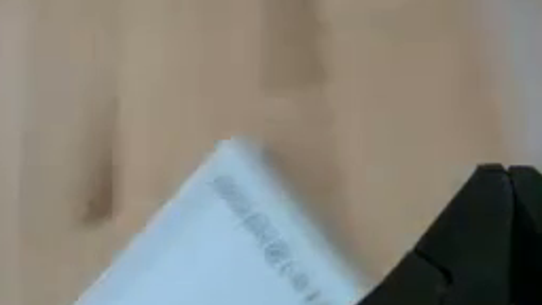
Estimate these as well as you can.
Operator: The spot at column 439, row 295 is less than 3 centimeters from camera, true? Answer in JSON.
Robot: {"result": false}
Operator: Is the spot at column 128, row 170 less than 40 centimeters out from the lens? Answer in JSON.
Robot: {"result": true}
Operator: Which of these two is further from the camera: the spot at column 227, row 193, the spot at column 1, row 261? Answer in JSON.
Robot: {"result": "spot at column 1, row 261"}
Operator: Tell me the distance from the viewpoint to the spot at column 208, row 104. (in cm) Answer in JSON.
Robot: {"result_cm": 27.9}
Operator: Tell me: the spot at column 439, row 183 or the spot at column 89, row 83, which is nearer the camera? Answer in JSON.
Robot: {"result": "spot at column 439, row 183"}
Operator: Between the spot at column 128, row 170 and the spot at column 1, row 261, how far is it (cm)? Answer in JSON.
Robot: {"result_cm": 6.8}
